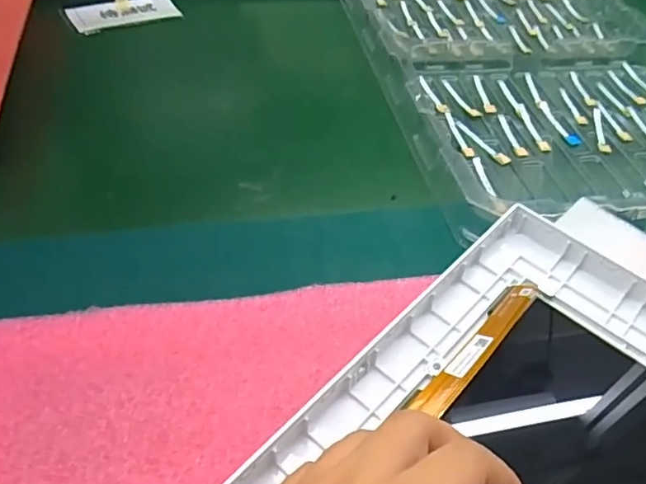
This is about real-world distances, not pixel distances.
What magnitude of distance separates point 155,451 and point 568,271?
24.5 cm

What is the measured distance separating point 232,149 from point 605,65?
52.4cm

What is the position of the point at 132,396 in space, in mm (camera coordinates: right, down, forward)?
(-93, 76, 270)

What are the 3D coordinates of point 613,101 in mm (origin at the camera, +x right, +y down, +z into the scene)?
(272, -130, 524)

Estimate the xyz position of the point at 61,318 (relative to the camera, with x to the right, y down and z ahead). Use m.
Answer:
(-0.137, 0.041, 0.296)

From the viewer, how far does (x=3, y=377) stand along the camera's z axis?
27.2 cm

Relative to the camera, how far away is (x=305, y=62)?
0.871 meters

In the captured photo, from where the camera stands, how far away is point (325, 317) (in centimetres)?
30.9

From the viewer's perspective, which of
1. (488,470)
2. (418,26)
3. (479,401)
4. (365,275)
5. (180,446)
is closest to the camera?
(488,470)

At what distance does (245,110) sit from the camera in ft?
2.840

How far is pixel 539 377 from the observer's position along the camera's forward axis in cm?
85.2

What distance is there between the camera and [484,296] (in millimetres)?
307

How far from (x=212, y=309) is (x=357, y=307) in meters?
0.081

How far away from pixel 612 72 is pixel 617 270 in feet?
1.090

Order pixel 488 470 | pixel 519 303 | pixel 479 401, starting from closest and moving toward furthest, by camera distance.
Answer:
pixel 488 470 → pixel 519 303 → pixel 479 401

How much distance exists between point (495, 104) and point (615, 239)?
202 millimetres

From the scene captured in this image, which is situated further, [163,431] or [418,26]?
[418,26]

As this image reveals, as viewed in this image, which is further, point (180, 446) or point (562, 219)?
point (562, 219)

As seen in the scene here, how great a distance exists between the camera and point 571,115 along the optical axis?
50.0cm

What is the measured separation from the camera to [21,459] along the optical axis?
24.5cm

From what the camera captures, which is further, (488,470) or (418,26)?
(418,26)

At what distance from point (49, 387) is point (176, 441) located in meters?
0.071

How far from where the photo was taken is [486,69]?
54.6 centimetres
